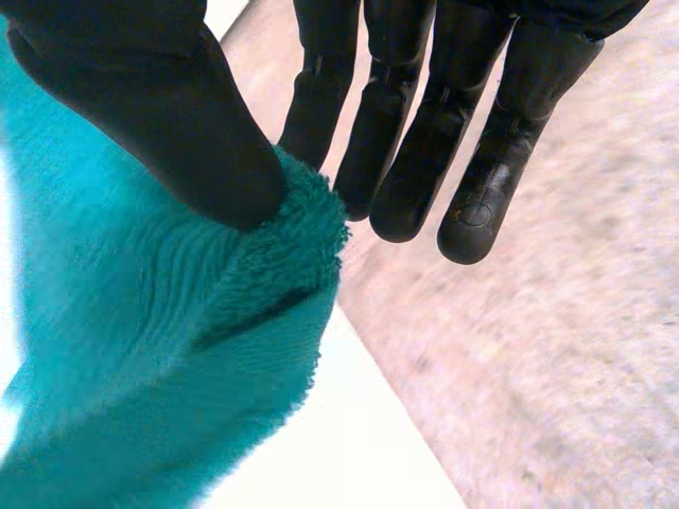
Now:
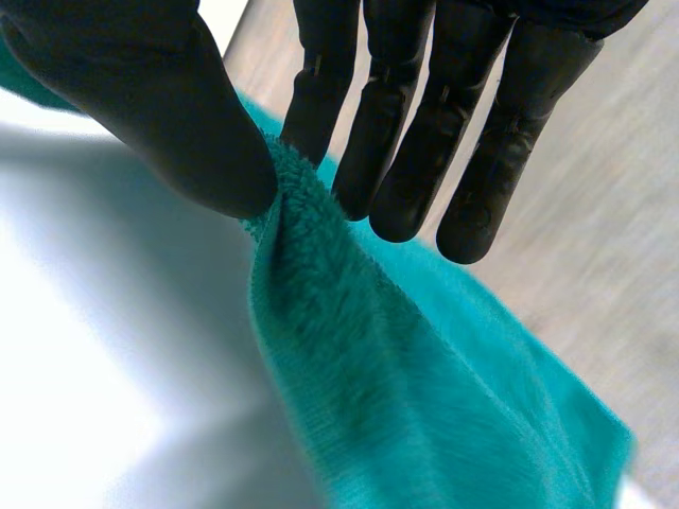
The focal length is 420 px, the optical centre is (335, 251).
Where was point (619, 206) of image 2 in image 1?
[511, 278]
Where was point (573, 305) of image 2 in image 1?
[459, 353]
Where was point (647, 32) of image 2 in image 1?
[562, 140]
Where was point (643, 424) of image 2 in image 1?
[489, 461]
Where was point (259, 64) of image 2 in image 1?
[244, 68]
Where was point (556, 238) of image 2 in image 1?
[458, 293]
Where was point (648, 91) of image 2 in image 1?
[553, 189]
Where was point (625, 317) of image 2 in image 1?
[496, 372]
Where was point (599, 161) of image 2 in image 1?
[505, 237]
